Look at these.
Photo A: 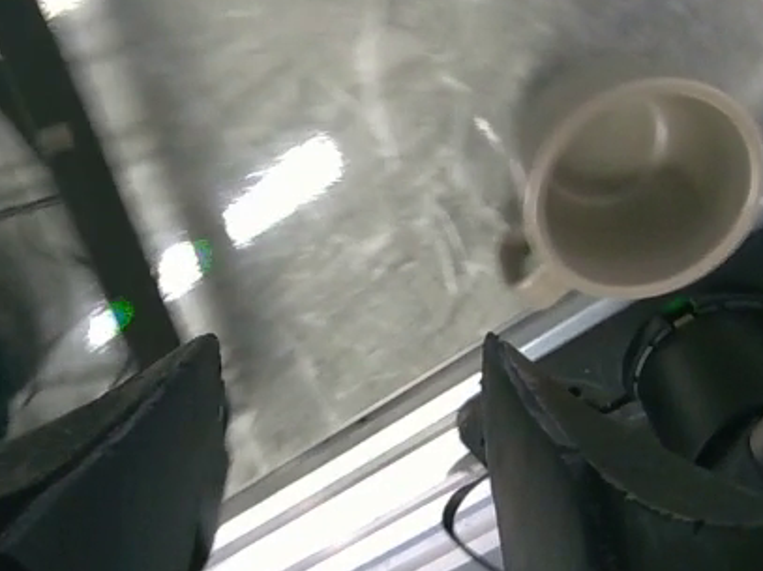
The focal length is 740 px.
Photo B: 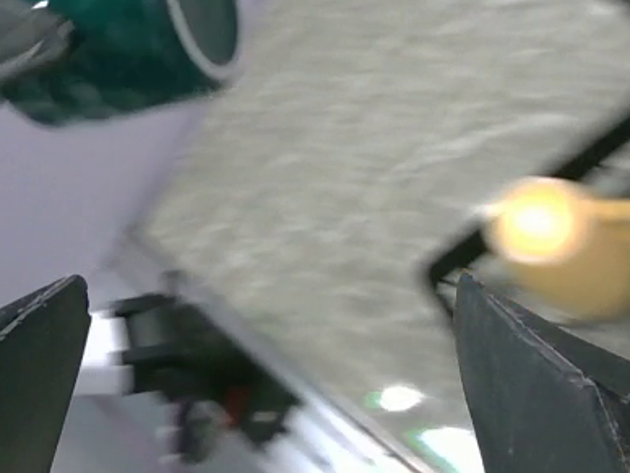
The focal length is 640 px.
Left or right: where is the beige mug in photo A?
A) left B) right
B
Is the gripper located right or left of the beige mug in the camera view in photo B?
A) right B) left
B
